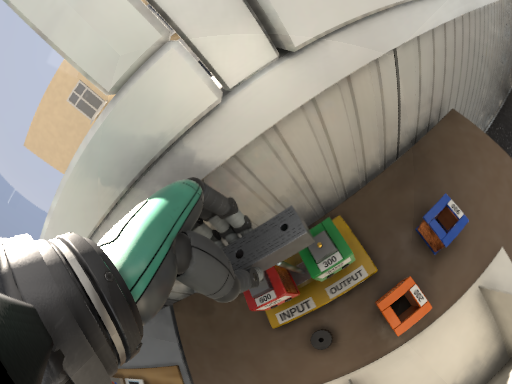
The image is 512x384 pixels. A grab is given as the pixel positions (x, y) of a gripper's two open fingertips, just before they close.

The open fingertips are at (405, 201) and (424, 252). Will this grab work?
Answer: No

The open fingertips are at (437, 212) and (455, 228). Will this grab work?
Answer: No

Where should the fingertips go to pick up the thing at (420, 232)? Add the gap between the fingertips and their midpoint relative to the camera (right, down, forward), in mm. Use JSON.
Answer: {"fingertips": [[419, 213], [463, 236]], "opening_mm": 89, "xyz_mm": [283, 50, 211]}

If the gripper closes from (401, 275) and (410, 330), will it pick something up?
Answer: Yes

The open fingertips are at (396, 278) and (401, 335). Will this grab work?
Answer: Yes

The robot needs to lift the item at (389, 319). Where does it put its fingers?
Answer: [[379, 322], [422, 287]]

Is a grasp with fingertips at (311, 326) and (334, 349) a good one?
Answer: Yes

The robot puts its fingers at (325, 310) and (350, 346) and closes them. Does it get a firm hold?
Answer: No

